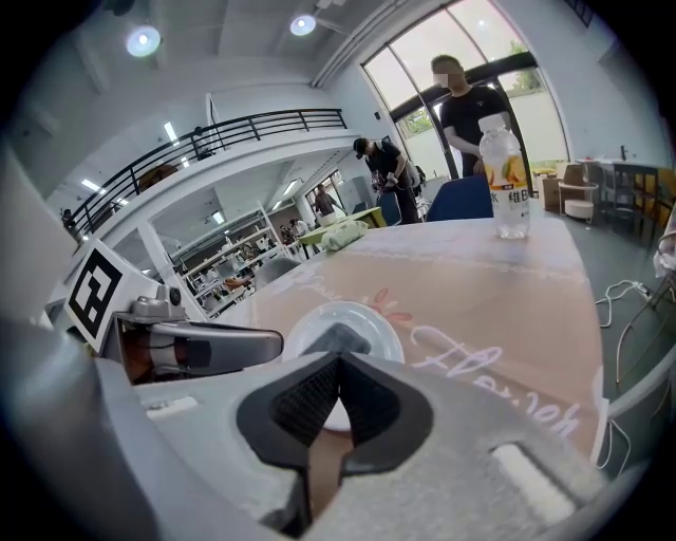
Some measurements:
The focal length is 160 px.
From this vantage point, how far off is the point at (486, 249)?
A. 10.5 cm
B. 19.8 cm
B
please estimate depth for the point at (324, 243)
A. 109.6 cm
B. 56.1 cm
B
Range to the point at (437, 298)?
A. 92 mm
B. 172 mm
B
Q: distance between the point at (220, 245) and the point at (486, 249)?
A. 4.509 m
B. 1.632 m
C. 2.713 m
A
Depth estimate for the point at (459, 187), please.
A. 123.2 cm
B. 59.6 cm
B
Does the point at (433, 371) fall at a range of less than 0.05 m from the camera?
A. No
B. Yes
A
